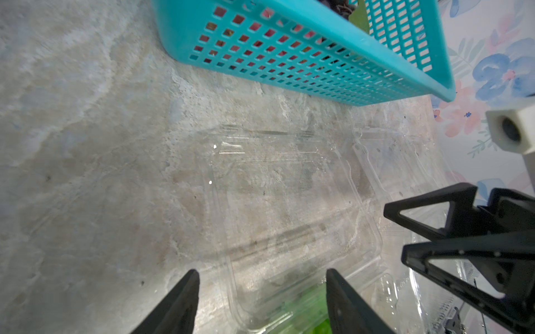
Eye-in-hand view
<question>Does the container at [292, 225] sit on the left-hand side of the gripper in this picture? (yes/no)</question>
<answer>no</answer>
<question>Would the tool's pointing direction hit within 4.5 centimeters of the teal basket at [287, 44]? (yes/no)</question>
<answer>no</answer>
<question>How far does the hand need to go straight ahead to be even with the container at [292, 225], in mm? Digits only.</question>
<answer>89</answer>
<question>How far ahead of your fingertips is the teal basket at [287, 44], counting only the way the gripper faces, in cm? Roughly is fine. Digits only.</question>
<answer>8</answer>
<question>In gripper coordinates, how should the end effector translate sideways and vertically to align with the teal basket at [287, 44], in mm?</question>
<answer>right: 16, up: 102</answer>
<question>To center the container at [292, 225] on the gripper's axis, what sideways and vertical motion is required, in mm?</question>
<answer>right: 30, down: 49</answer>
